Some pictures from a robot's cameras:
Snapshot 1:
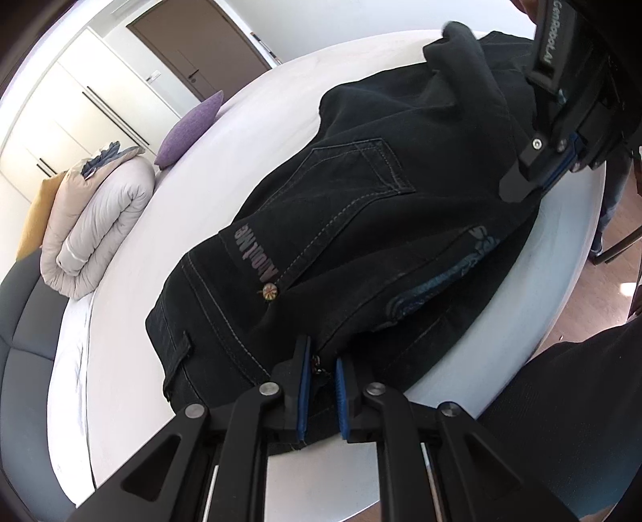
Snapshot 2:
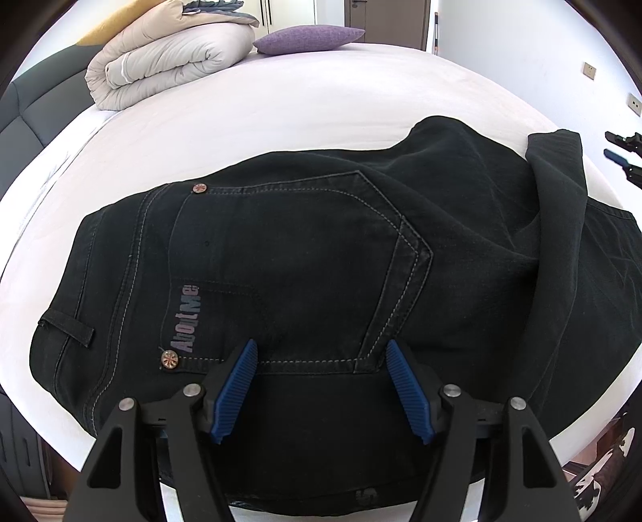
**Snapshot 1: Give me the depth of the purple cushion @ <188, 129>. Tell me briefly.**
Somewhere near 31.9 inches.

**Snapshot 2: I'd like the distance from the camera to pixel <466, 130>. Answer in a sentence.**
That's 7.2 inches.

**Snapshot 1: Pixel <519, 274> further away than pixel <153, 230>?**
No.

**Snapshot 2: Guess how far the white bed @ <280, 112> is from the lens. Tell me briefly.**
Close to 11.0 inches.

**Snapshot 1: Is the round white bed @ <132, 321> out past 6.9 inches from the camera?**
Yes.

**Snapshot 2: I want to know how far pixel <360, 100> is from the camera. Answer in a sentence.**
Pixel <360, 100> sits about 11.6 inches away.

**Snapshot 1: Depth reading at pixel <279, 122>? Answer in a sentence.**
Its depth is about 17.4 inches.

